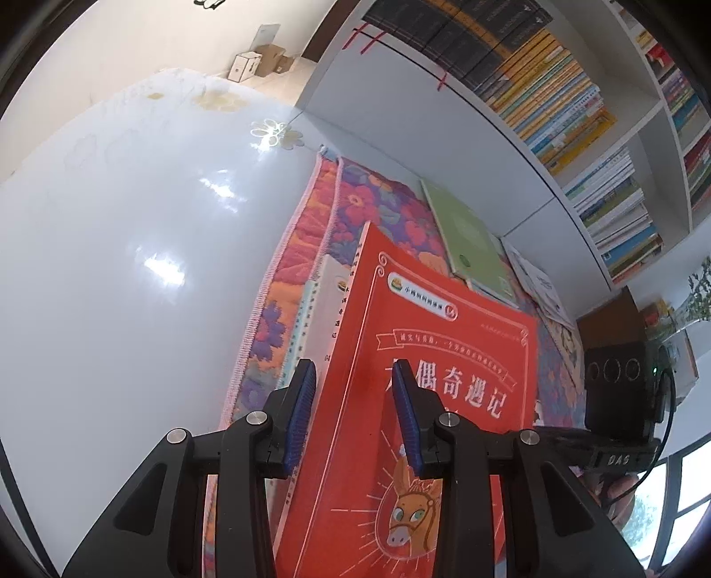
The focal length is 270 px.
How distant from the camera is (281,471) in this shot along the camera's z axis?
64 millimetres

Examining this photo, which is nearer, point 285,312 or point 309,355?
point 309,355

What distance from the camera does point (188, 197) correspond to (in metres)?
0.195

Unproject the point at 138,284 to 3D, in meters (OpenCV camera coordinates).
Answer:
(-0.146, -0.008, 0.145)

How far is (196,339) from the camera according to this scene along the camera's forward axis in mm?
152

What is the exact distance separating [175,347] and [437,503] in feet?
0.623

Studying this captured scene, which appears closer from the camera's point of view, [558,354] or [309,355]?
[309,355]

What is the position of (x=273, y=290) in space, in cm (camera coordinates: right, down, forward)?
(-5.7, -0.4, 19.4)

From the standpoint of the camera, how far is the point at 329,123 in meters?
0.388

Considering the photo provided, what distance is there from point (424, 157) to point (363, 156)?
0.406ft

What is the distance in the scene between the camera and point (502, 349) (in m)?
0.199

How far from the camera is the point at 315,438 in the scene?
0.389ft

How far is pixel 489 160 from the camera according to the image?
0.402 metres

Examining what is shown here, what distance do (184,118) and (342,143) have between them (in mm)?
236

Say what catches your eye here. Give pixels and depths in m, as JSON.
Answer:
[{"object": "floral woven mat", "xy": [356, 200], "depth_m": 0.287}, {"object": "thin red paperback book", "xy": [427, 338], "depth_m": 0.170}, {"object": "green softcover book", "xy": [471, 236], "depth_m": 0.406}, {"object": "white bookshelf", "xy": [445, 147], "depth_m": 0.401}]

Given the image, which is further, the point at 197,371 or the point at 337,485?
the point at 197,371

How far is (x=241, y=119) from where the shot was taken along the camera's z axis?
284 millimetres

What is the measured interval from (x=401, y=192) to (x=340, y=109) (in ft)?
0.595
